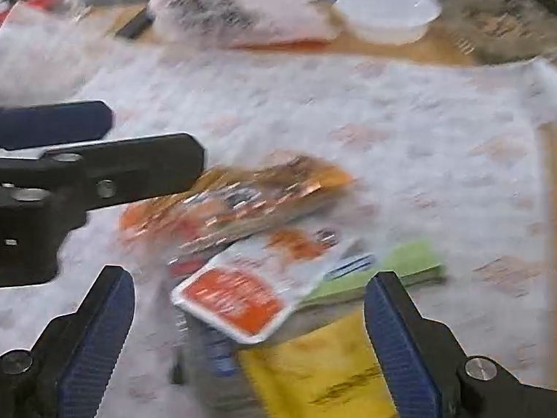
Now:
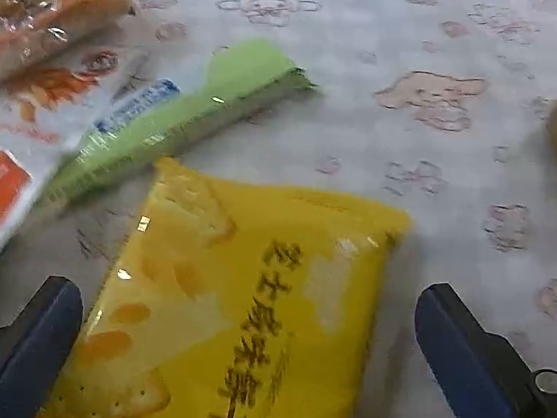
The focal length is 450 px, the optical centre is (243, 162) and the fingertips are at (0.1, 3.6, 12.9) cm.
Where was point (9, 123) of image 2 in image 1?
[273, 268]
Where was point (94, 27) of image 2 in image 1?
[322, 204]
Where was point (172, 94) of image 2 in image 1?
[369, 265]
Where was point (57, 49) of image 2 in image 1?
[299, 215]
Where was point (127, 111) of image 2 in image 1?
[343, 269]
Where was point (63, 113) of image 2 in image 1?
[305, 268]
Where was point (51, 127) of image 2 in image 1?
[298, 277]
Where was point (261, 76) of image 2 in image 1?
[420, 266]
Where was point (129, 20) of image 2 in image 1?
[344, 200]
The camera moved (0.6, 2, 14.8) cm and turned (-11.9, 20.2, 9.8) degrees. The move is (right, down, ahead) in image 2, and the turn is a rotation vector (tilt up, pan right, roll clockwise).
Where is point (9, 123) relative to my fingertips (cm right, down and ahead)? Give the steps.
Same point in image 1: (273, 268)
Lens distortion: too large to triangulate
Depth ≈ 14.4 cm
Right of the camera ≈ -8.3 cm
Down from the camera ≈ -1.4 cm
From the fingertips = (right, down, depth) − fingertips = (-8.3, -1.4, 14.4) − (0.1, 3.6, 12.9) = (-8.4, -5.0, 1.5) cm
Between the fingers? no
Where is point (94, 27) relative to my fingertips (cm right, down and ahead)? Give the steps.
Same point in image 1: (322, 204)
Lens distortion: too large to triangulate
Depth ≈ 18.2 cm
Right of the camera ≈ -6.5 cm
Down from the camera ≈ -5.9 cm
From the fingertips = (right, down, depth) − fingertips = (-6.5, -5.9, 18.2) − (0.1, 3.6, 12.9) = (-6.6, -9.5, 5.3) cm
Between the fingers? no
